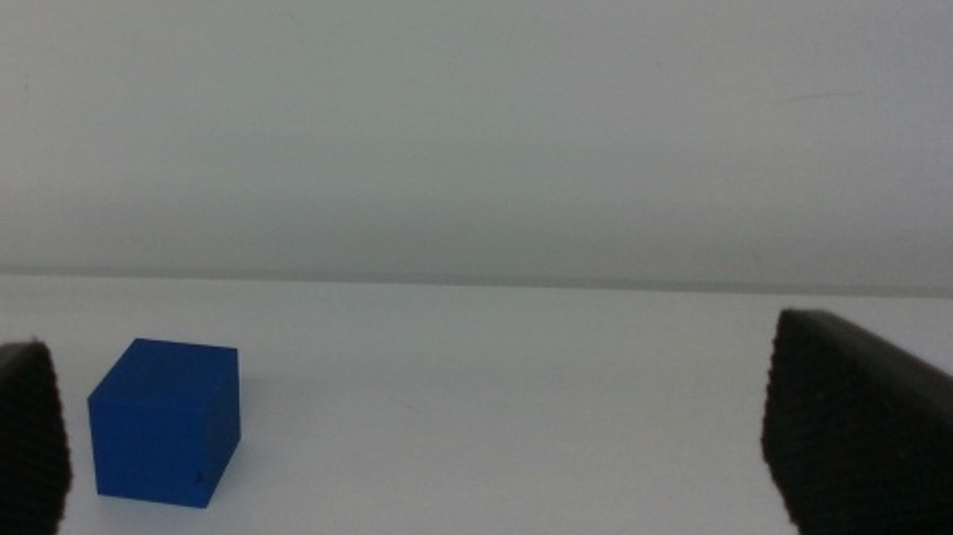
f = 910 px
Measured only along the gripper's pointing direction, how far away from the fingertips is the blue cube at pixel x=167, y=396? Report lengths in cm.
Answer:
24.6 centimeters
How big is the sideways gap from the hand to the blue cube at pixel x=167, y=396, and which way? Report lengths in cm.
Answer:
10.2 centimeters to the left
